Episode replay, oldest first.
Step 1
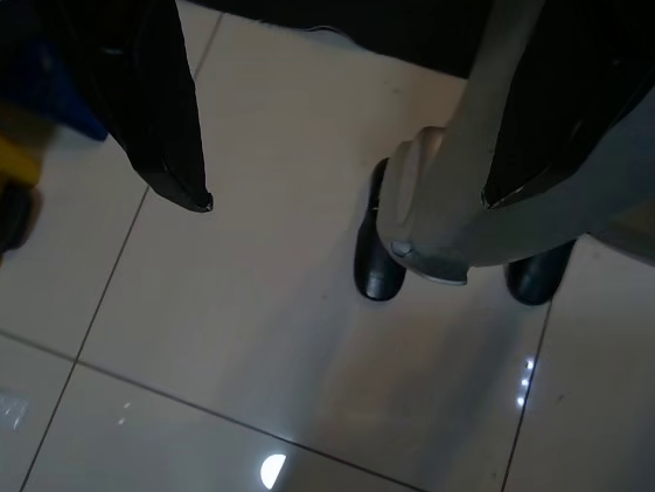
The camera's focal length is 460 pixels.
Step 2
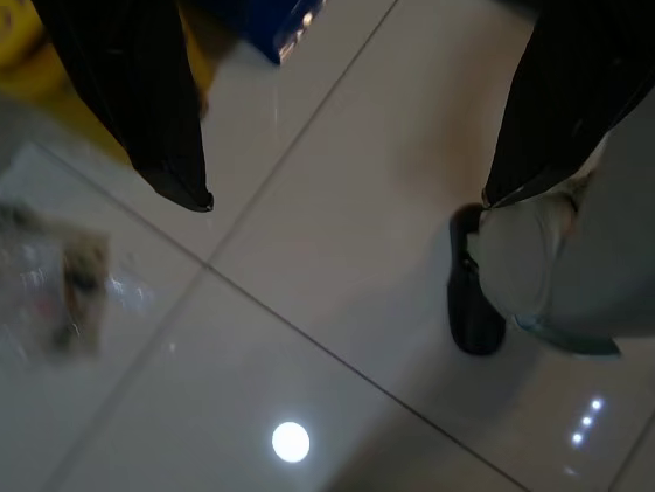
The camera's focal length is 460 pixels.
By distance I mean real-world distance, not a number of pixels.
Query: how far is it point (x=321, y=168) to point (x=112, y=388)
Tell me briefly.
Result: Approximately 414 millimeters.
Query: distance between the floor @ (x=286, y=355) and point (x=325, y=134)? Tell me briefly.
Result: Estimated: 309 millimeters.
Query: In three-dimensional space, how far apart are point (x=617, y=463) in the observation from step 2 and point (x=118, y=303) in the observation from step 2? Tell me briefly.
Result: Just about 673 millimeters.
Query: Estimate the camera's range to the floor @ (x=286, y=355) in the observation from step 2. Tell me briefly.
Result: Estimated at 607 millimeters.
